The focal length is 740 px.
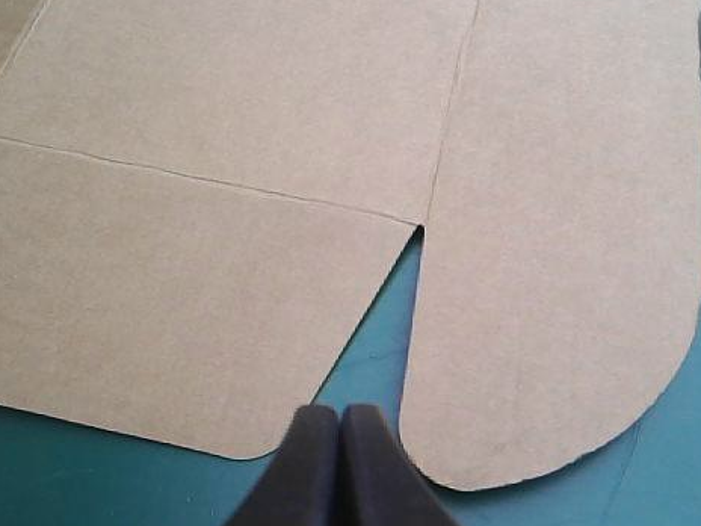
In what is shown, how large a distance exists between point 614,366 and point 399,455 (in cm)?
14.6

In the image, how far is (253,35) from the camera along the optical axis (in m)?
0.282

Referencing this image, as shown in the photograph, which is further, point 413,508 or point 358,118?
point 358,118

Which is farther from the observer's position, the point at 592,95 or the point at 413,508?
the point at 592,95

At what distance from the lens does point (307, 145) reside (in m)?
0.262

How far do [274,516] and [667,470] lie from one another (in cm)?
17.0

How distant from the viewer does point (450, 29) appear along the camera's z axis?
282mm

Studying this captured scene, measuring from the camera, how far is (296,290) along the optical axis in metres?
0.239

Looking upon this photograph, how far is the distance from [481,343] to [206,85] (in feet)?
0.449

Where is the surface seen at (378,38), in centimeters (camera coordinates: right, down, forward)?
(1.0, -8.4, 28.0)

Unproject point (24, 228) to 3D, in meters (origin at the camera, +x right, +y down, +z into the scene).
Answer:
(-0.111, -0.012, 0.252)

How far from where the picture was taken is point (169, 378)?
228 mm

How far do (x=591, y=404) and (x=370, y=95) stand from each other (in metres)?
0.129

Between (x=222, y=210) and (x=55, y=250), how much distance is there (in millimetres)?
57

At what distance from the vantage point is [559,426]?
0.722 ft

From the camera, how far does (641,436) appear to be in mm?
224

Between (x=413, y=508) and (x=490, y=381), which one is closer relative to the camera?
(x=413, y=508)

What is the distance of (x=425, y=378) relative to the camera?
22.7 centimetres

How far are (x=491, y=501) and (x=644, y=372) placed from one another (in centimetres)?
6.0

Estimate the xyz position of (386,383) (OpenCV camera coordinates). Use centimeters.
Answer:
(1.1, 3.7, 23.2)

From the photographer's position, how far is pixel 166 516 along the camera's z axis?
8.36 inches
